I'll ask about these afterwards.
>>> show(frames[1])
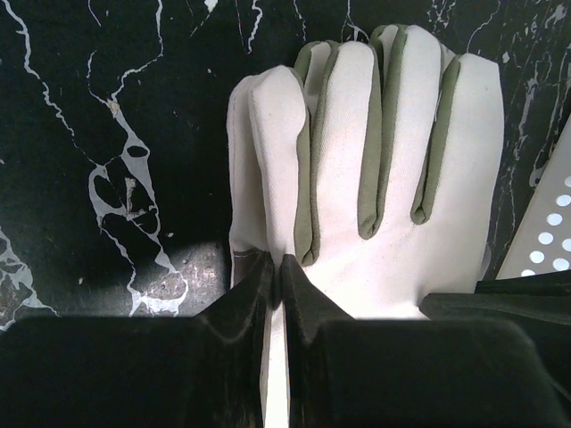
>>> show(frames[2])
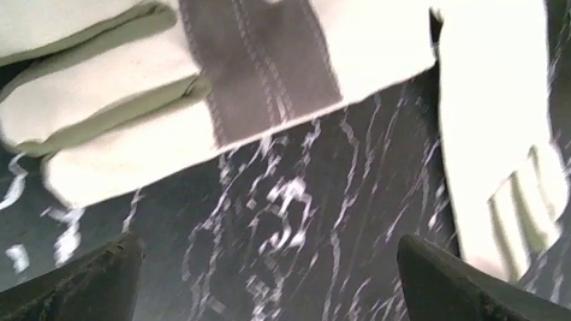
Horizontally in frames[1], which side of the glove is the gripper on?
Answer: left
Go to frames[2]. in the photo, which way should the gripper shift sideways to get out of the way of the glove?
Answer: left
